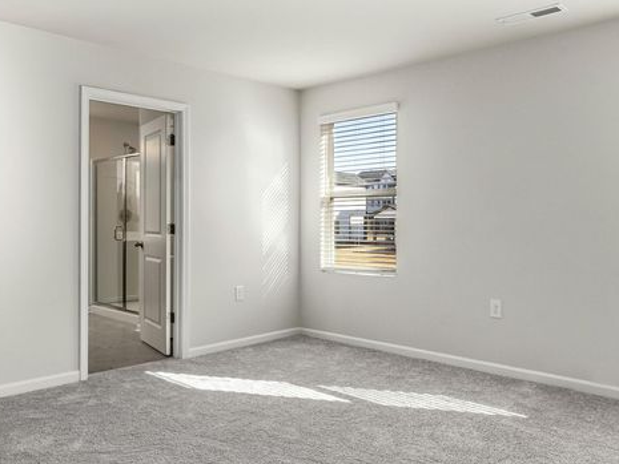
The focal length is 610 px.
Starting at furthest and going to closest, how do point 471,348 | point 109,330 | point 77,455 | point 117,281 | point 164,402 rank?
point 117,281
point 109,330
point 471,348
point 164,402
point 77,455

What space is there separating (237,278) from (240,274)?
5 centimetres

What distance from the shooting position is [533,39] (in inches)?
166

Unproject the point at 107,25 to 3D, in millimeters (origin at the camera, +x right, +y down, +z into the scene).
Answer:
(-1298, -1321, 4046)

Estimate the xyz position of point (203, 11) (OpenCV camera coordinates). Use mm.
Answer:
(-635, -1322, 3761)

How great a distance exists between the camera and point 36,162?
13.5 feet

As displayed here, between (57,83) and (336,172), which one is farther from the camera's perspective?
(336,172)

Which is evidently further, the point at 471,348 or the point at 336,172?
the point at 336,172

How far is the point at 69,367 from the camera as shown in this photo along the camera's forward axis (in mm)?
4262

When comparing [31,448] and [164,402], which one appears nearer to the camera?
[31,448]

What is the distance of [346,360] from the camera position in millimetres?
4823

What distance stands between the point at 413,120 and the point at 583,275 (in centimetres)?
185

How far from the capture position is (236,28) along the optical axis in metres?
4.08

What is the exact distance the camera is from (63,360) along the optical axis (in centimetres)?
423

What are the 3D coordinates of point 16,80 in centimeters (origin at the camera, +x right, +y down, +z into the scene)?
(-188, -97, 405)

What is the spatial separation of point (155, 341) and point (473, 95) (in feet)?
10.9

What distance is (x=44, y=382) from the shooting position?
13.5 ft

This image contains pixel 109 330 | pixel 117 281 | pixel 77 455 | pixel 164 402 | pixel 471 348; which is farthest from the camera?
pixel 117 281

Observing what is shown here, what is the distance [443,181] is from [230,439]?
2631 mm

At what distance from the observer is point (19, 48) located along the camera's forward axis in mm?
4062

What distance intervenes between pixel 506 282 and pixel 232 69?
9.15 ft

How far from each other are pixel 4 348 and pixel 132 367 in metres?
0.99

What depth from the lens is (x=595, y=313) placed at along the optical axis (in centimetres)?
388
